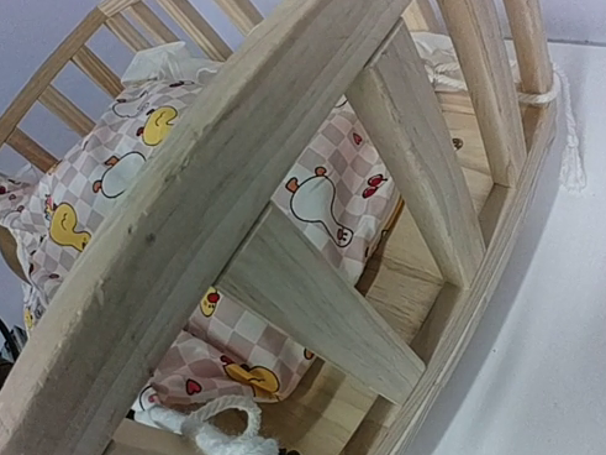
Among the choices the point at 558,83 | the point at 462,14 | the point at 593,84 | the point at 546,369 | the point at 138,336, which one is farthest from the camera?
the point at 593,84

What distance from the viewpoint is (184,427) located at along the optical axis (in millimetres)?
109

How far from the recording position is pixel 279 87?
9.2 centimetres

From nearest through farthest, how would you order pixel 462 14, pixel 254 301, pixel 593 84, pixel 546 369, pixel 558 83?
pixel 254 301 → pixel 462 14 → pixel 558 83 → pixel 546 369 → pixel 593 84

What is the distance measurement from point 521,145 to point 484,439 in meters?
0.21

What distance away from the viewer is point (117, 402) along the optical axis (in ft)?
0.27

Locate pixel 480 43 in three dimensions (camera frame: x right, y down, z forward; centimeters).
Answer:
(7.7, -7.9, 16.1)

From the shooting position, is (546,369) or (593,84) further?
(593,84)

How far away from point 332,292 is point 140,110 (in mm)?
280

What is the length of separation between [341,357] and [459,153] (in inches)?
8.50

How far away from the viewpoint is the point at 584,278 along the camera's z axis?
0.29 m

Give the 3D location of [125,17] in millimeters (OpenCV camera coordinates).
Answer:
(-227, -277, 476)

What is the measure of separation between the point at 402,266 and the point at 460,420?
133mm

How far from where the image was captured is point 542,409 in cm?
25.9

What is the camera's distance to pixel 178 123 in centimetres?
9.1

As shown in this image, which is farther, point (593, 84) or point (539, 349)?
point (593, 84)

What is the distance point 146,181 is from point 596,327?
0.33 m

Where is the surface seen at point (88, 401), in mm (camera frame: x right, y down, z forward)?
(-45, 37, 77)

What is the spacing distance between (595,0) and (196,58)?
1.578ft

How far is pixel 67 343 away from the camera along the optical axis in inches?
2.82

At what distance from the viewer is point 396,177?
0.16m

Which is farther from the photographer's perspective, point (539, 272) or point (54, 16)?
point (54, 16)

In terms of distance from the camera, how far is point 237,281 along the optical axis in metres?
0.10
